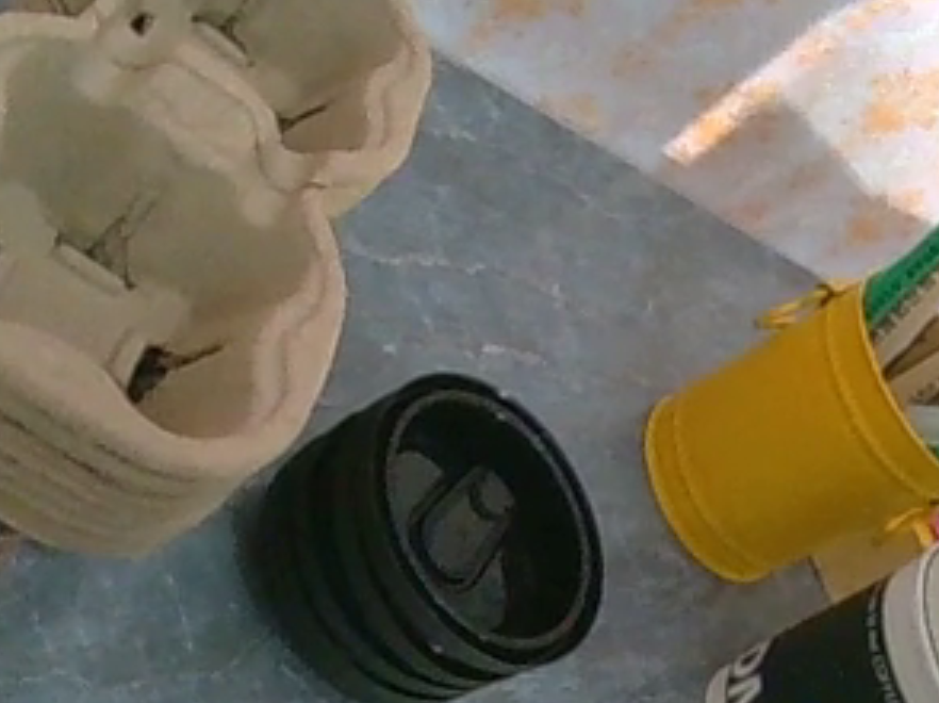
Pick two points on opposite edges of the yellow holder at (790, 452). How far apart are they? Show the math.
Actual size ~ 8.5 cm
Edge pixels: (742, 360), (835, 541)
Size in the image = sqrt((835 - 742)**2 + (541 - 360)**2) = 203 px
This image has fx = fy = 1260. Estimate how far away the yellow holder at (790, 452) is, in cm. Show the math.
Distance from the camera = focal length * actual size / size in the image = 1260 * 8.5 / 203 = 52.8 cm
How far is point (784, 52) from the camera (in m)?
0.625
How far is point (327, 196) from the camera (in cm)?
34.2
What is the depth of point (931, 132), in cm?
69.3
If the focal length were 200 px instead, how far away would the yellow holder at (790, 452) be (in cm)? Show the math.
Distance from the camera = focal length * actual size / size in the image = 200 * 8.5 / 203 = 8.4 cm
